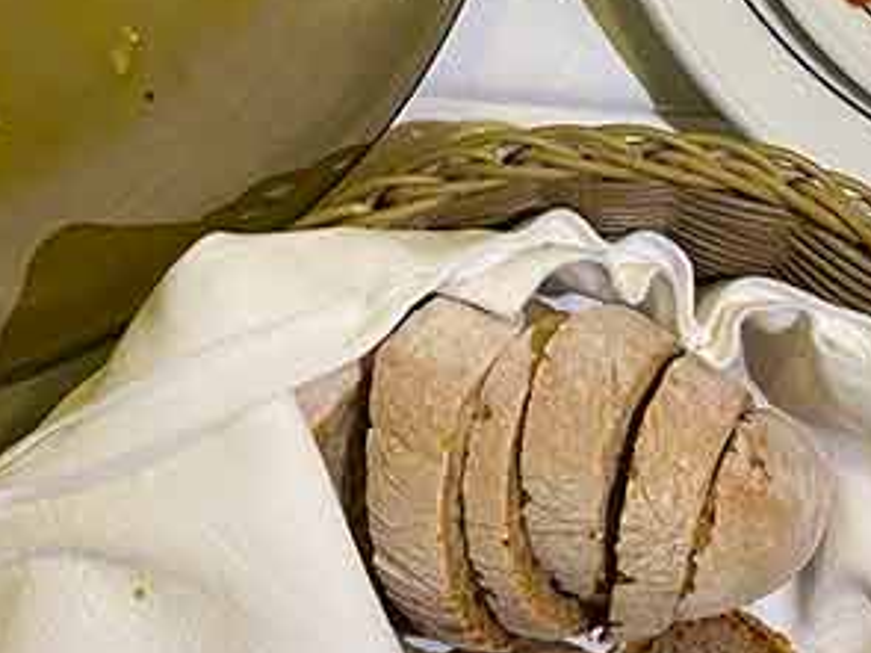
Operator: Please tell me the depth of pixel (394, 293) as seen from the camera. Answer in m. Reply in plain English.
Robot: Measured from the camera, pixel (394, 293) is 0.652 m away.
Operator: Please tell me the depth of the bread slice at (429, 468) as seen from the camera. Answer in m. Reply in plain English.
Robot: Measured from the camera, the bread slice at (429, 468) is 0.650 m away.
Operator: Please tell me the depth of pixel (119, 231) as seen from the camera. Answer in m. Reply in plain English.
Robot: Measured from the camera, pixel (119, 231) is 0.720 m away.
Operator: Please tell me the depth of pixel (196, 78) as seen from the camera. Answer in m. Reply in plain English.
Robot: Measured from the camera, pixel (196, 78) is 0.727 m away.
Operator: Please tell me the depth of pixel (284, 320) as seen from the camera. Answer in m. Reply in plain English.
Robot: Measured from the camera, pixel (284, 320) is 0.649 m away.
